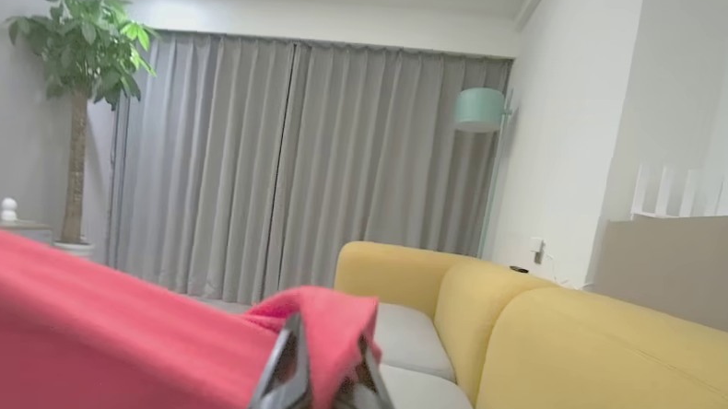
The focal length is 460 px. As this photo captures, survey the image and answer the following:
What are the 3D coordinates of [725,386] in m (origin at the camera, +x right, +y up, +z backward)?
(0.378, -0.189, -0.476)

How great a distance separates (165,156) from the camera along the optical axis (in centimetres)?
357.6

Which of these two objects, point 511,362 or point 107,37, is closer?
point 511,362

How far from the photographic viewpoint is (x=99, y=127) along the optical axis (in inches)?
134.42

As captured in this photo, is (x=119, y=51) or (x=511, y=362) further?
(x=119, y=51)

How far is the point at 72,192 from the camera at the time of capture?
2864mm

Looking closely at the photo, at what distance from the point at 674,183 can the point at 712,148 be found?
0.17 m

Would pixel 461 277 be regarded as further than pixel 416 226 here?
No

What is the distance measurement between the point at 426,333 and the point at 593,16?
1.42 meters

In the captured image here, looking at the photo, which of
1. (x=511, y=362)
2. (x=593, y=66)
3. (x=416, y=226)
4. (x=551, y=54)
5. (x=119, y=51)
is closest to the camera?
(x=511, y=362)

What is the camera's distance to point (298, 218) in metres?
3.52

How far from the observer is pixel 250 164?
11.661 feet

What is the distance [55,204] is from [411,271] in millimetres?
2456

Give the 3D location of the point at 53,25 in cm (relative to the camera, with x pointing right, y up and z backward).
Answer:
(-181.7, 105.7, -268.3)

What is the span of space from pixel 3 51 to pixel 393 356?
2.79 meters

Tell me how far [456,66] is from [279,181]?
4.992ft

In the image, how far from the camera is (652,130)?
1.52 meters

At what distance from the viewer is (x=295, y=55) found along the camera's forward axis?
141.87 inches

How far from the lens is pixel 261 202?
353.2 cm

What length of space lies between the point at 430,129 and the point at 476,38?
2.223 ft

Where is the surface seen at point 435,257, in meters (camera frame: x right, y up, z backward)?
(0.401, -0.302, -2.607)

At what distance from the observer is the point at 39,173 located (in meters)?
2.83

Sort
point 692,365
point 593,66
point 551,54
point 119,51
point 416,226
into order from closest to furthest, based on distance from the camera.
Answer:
point 692,365
point 593,66
point 551,54
point 119,51
point 416,226
